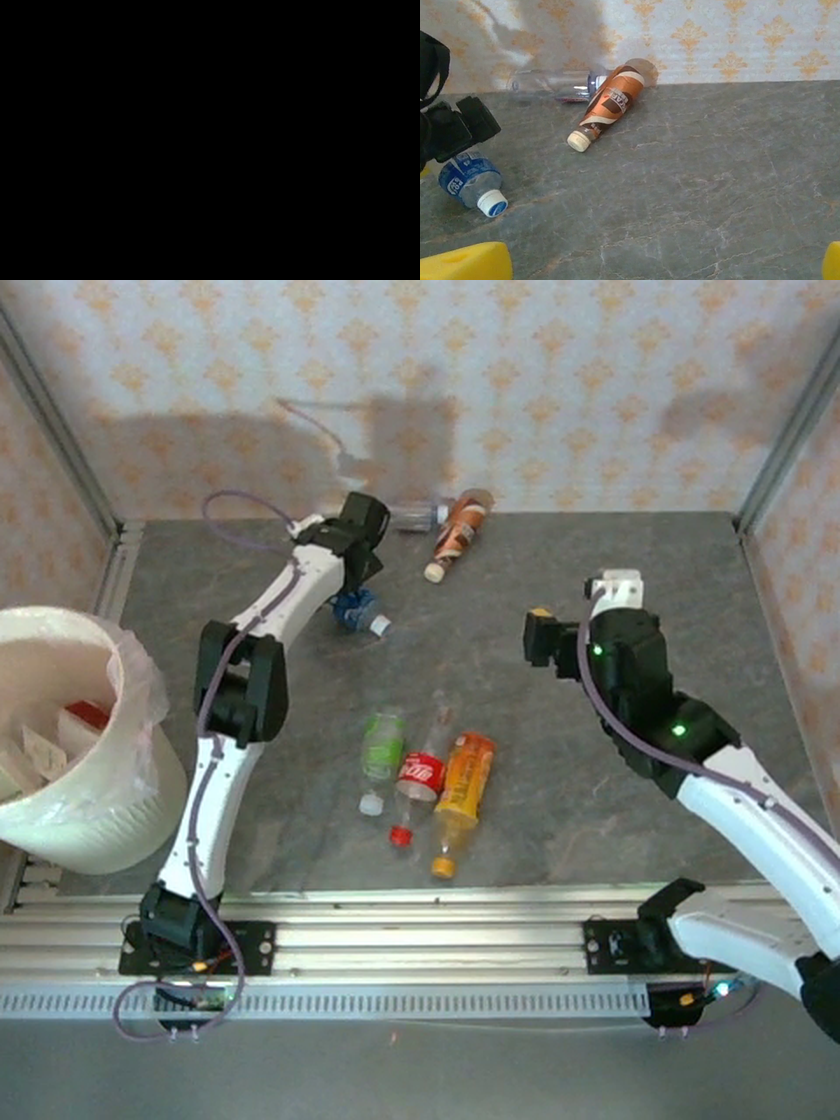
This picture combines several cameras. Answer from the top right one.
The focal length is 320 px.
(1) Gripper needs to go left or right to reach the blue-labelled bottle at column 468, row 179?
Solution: Easy: left.
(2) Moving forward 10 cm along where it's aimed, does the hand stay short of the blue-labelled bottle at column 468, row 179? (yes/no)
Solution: yes
